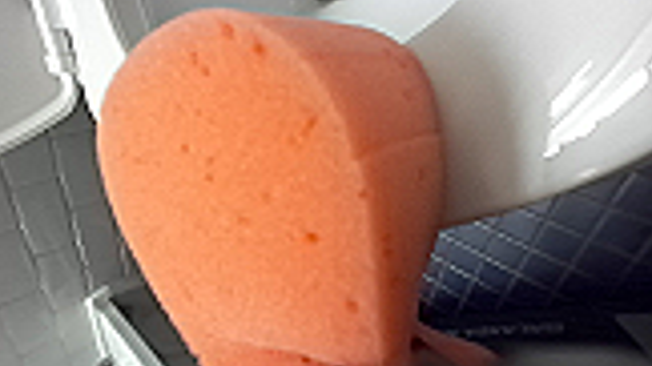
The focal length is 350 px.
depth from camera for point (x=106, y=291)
That's 0.809 m.
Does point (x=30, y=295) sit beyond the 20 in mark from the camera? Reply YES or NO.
YES
